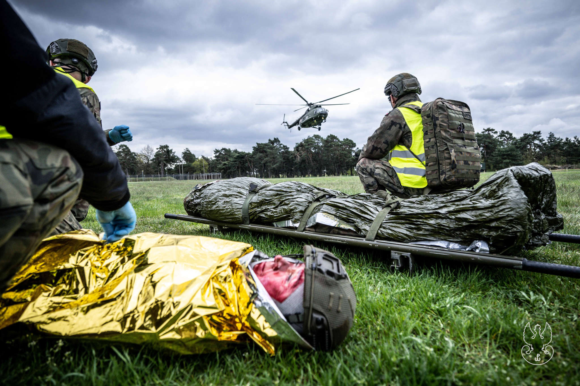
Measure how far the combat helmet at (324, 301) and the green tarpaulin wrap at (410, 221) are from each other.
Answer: about 74 cm
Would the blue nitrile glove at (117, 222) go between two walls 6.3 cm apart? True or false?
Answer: false
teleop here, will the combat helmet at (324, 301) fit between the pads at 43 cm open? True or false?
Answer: true
